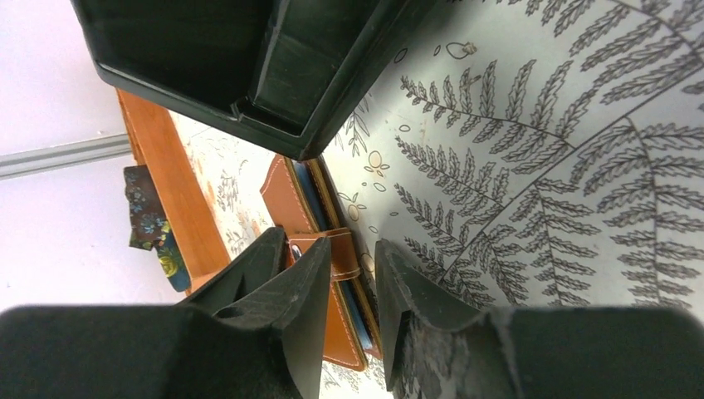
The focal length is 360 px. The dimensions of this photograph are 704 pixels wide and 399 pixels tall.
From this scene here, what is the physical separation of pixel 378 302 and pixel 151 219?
41.1 centimetres

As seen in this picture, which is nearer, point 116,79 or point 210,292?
point 116,79

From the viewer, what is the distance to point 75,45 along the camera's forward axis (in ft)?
1.490

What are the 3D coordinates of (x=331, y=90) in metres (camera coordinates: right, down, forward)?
(-0.006, -0.029, 0.091)

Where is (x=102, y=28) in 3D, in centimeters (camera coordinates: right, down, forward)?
(-6.6, -4.5, 9.2)

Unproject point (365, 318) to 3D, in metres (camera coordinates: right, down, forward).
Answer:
(0.005, 0.054, 0.168)

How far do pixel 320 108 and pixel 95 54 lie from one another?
6.2 cm

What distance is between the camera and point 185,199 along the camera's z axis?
0.443 m

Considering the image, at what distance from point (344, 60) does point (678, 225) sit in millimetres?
75

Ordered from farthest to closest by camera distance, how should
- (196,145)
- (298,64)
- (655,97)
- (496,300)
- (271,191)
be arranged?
(196,145), (271,191), (496,300), (298,64), (655,97)

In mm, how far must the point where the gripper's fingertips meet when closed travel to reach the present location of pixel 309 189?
37

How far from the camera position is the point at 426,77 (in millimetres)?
106

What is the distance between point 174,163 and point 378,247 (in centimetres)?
41.1

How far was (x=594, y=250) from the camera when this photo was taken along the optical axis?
0.081 m

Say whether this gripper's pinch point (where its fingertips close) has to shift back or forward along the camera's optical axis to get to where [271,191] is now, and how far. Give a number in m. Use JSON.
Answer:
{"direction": "forward", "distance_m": 0.051}

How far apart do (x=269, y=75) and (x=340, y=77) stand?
0.021 metres

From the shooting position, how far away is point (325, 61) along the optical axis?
86mm

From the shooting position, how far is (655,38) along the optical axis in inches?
2.45

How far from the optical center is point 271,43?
0.086m

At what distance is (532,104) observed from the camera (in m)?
0.083

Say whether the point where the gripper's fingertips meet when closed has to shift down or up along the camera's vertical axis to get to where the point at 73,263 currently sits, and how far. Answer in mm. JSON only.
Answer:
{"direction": "down", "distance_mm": 84}

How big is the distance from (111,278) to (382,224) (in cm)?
64.9

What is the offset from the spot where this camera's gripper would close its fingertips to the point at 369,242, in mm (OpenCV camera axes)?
(7, -1, 11)

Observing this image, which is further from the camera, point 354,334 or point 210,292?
point 210,292

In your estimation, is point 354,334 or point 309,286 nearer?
point 309,286

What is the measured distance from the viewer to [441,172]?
113 mm

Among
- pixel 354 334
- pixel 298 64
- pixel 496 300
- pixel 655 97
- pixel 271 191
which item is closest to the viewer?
pixel 655 97
